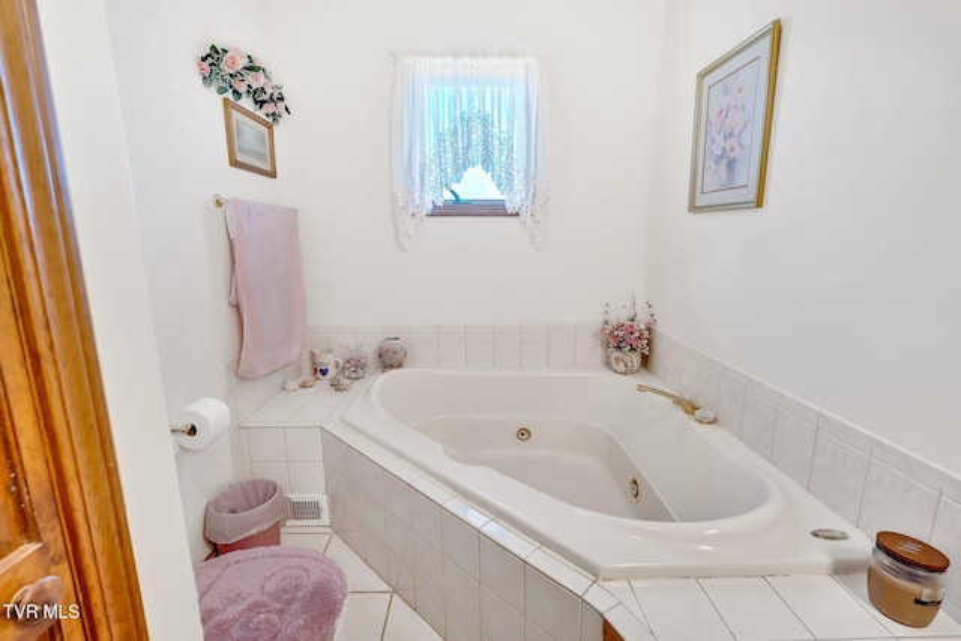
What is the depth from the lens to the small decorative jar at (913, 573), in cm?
84.5
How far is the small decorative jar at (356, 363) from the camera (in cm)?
228.3
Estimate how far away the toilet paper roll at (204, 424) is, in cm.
122.2
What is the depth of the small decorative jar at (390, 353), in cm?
233.0
